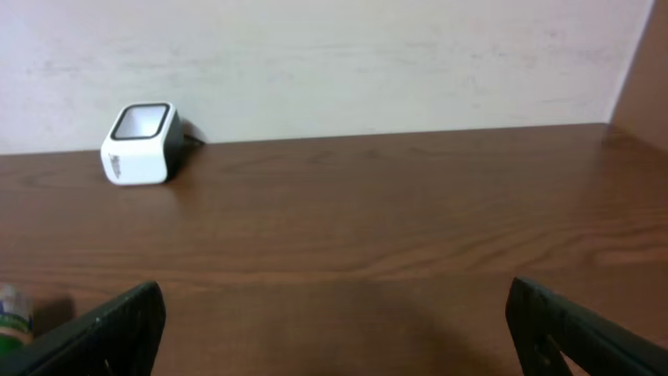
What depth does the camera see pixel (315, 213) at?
0.404 m.
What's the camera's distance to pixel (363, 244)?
0.355 m.
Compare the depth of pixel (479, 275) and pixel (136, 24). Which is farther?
Pixel (136, 24).
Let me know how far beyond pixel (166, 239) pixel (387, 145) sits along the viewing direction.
0.178 m.
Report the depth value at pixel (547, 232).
0.358 m.
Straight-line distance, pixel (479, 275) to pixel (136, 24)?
0.558 m.
